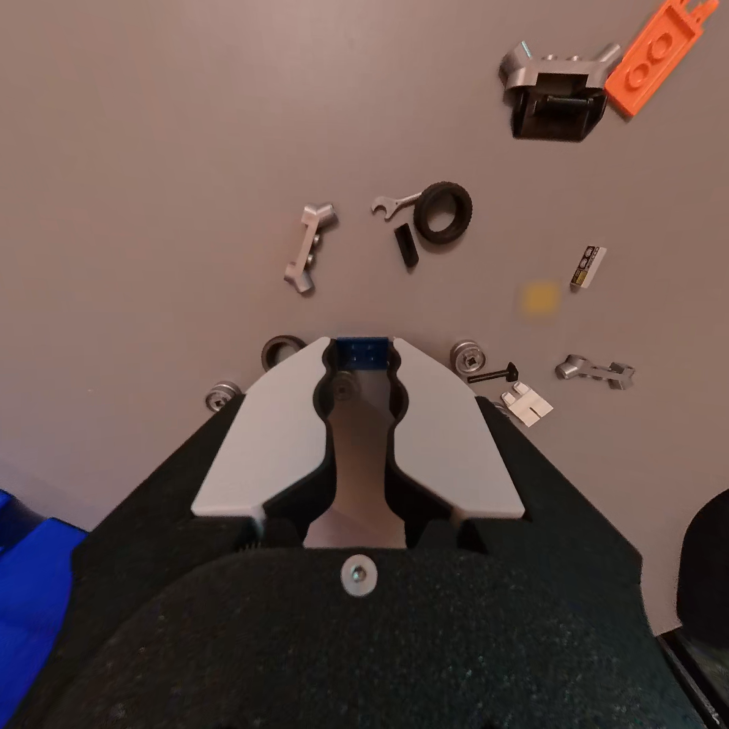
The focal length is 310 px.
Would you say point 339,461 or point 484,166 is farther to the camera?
point 339,461

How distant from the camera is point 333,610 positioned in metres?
0.045

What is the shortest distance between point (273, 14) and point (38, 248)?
126 millimetres

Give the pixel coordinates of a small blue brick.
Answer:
(363, 354)

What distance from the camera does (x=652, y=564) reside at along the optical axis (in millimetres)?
220

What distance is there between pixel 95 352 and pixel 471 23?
0.199 m

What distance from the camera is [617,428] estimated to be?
0.168m

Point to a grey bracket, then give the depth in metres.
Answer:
(310, 246), 0.120 metres

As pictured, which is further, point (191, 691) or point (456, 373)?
point (456, 373)

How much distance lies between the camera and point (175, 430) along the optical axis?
166 mm

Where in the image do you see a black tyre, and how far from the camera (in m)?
(444, 219), 0.123 m

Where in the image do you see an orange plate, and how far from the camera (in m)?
(655, 59), 0.100 m

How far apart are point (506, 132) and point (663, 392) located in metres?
0.151

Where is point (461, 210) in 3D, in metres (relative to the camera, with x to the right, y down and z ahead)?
(0.037, -0.058, 0.116)

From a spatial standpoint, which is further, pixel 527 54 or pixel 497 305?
pixel 497 305

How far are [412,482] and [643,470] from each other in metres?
0.195

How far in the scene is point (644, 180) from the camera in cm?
11.8

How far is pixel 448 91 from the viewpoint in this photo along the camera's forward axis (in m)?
0.106

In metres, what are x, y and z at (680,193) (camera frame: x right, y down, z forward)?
(0.124, -0.067, 0.119)

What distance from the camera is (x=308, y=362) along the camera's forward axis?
10.8 centimetres

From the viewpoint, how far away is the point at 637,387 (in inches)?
6.19

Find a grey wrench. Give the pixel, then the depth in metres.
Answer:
(390, 205), 0.118 metres
